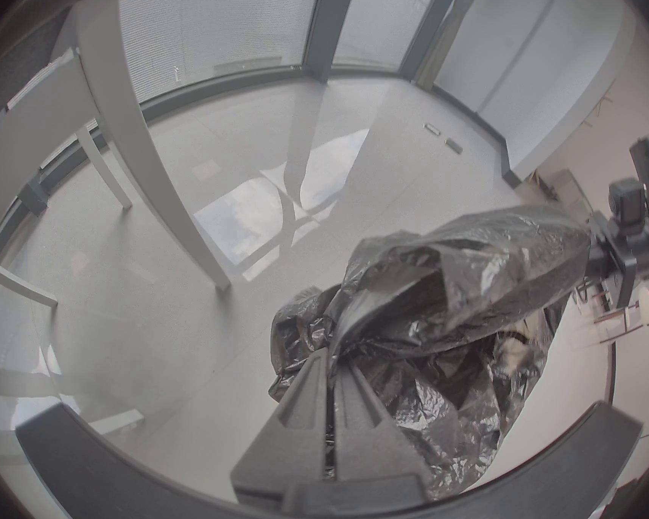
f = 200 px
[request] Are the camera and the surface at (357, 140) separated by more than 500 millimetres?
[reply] Yes
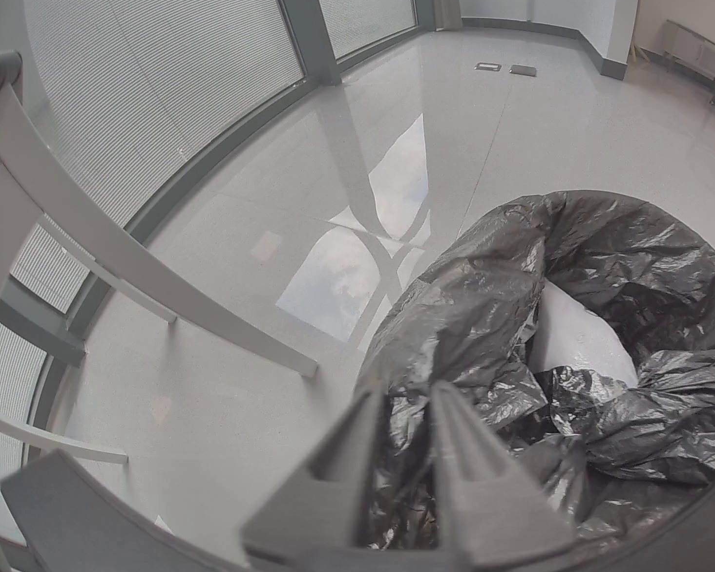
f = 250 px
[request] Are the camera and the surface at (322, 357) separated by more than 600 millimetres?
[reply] No
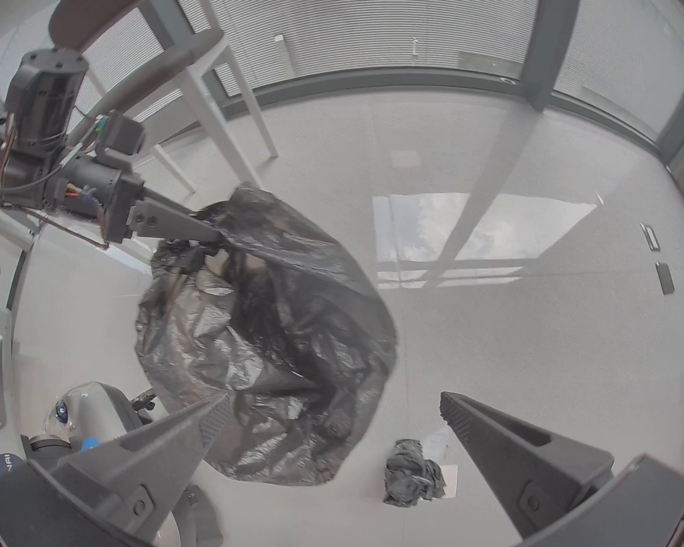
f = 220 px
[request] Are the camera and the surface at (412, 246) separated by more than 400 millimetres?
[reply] Yes
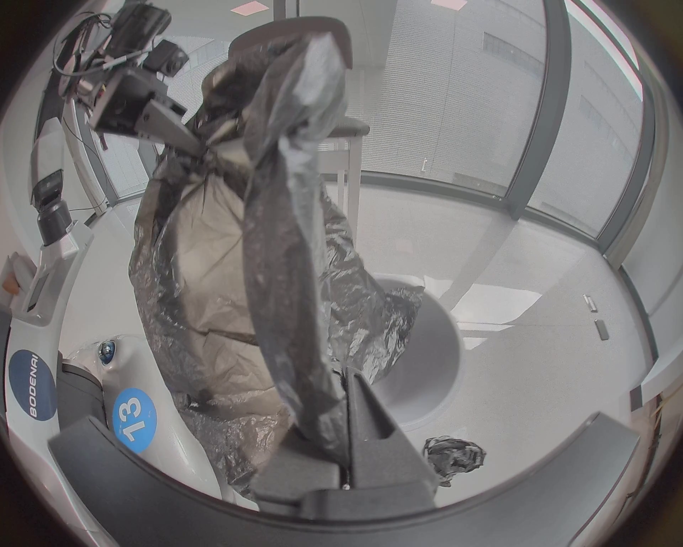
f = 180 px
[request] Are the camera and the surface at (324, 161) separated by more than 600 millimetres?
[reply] No
